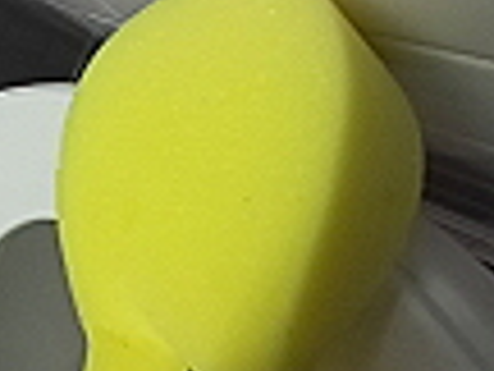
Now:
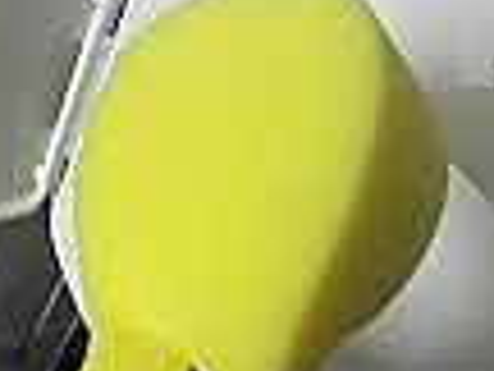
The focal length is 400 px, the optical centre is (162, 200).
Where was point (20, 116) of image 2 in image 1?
out of view
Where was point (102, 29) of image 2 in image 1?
out of view
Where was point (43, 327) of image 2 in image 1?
out of view
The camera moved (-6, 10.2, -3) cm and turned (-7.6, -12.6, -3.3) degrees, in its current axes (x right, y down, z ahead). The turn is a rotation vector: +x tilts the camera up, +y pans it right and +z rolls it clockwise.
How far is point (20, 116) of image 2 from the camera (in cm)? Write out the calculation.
Match in image 1: out of view, so can't triangulate
Depth ≈ 41.2 cm
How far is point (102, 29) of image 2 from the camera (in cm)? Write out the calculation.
Match in image 1: out of view, so can't triangulate
Depth ≈ 38.6 cm
